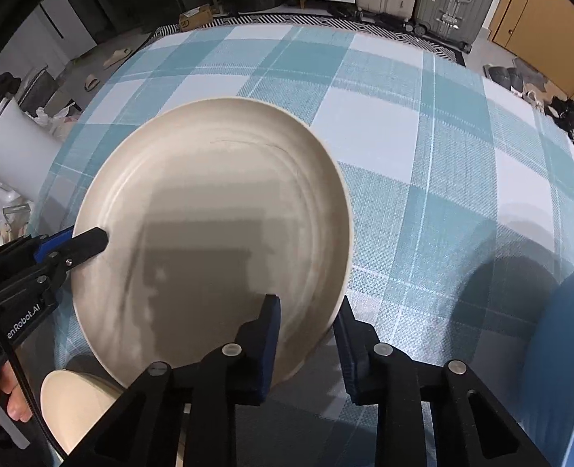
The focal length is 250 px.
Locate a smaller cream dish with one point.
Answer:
[78,407]

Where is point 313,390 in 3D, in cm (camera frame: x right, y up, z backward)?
(1.5, -9.8, -13.2)

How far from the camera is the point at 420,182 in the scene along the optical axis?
0.159 m

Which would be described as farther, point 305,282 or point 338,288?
point 305,282

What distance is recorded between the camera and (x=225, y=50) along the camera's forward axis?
23.7 cm

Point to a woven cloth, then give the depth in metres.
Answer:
[433,172], 0.160 metres

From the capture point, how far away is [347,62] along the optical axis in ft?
0.664

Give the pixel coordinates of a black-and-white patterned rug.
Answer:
(394, 36)

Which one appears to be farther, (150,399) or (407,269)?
(407,269)

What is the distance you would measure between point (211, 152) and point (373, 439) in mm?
239

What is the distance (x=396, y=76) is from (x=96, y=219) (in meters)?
0.305

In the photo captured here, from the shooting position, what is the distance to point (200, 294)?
151 millimetres

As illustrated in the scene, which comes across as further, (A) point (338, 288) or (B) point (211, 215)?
(B) point (211, 215)

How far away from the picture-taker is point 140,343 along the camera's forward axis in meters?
0.133

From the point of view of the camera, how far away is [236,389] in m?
0.062

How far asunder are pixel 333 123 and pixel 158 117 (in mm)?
142

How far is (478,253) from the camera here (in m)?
0.139

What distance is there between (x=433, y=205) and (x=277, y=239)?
112 millimetres

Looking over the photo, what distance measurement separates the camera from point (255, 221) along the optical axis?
15.8 cm

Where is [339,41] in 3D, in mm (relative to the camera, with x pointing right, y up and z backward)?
(54, 219, -215)
